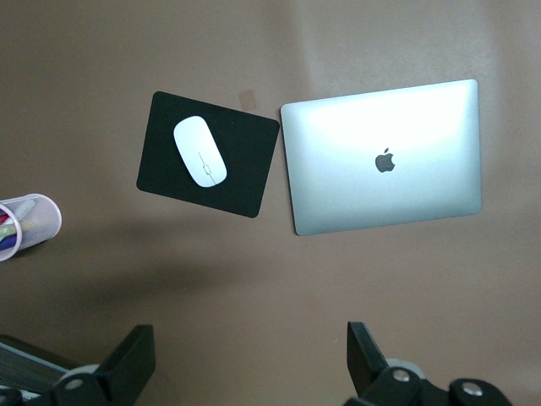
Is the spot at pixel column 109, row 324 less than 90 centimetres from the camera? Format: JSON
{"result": true}
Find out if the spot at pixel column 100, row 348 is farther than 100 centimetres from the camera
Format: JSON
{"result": false}
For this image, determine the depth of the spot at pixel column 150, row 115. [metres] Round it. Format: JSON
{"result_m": 0.52}
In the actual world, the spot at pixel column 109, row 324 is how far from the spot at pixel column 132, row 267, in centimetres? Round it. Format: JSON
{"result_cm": 12}
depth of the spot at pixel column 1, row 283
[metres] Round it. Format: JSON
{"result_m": 0.57}
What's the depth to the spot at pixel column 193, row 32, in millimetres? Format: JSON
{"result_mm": 497}
